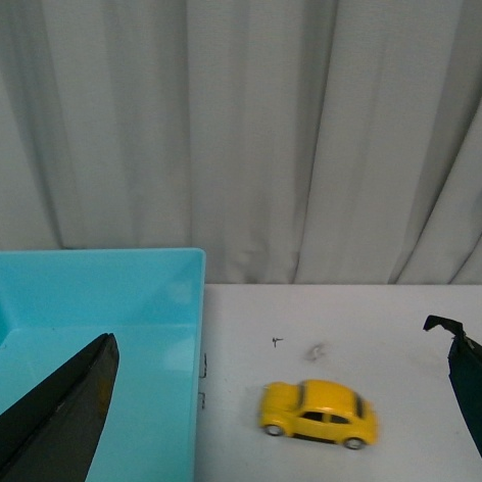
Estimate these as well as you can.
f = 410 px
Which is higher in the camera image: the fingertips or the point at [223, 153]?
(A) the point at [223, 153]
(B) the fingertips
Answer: (A) the point at [223, 153]
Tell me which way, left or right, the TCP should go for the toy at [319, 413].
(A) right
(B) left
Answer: (A) right
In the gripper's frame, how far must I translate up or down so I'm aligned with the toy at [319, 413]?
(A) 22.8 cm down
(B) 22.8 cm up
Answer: (A) 22.8 cm down
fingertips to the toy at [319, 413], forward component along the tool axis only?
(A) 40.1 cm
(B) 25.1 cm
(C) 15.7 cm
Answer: (C) 15.7 cm
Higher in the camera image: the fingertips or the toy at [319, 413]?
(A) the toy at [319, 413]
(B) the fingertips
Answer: (B) the fingertips
